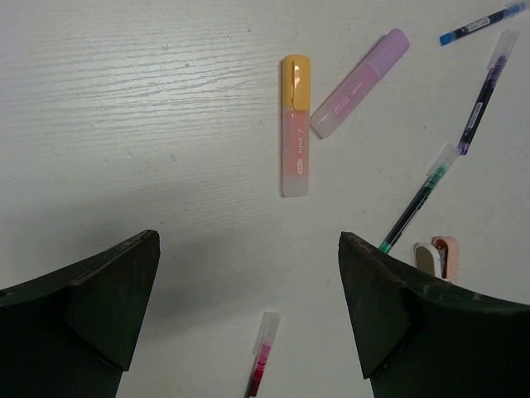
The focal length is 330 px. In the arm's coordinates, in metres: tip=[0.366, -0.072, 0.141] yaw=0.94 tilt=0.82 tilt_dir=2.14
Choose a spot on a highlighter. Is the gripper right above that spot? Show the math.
Highlighter: at (392, 46)
Spot straight below the gripper: (198, 203)
Offset right in the image ≈ 0.172 m
Offset up in the image ≈ 0.136 m
Image right, in the arm's axes = (cos(yaw), sin(yaw)) = (cos(0.94), sin(0.94)) = (0.590, 0.808)
Image up, in the arm's axes = (-sin(yaw), cos(yaw)) = (-0.808, 0.590)
Move = offset right · image right + offset up · image up = 0.172 · (0.590, 0.808) + 0.136 · (-0.808, 0.590) = (-0.008, 0.219) m
Target = tip + move = (0.366, -0.072) + (-0.008, 0.219) = (0.358, 0.147) m
Length of the move = √((-0.008)² + 0.219²) = 0.219 m
Lined up (within 0.02 m)? 0.219 ≥ 0.02, so no
